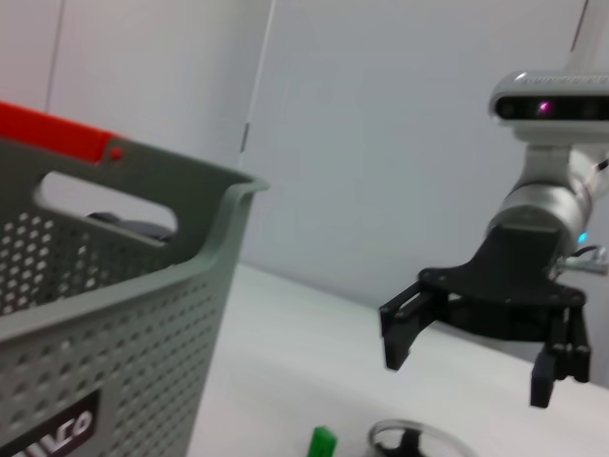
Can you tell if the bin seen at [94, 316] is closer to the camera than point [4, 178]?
yes
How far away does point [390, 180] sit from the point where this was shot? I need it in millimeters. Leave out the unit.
806
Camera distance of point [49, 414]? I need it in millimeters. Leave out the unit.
209
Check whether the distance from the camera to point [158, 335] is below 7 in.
no
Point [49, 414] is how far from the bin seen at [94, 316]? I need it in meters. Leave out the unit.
0.04
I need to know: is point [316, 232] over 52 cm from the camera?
yes
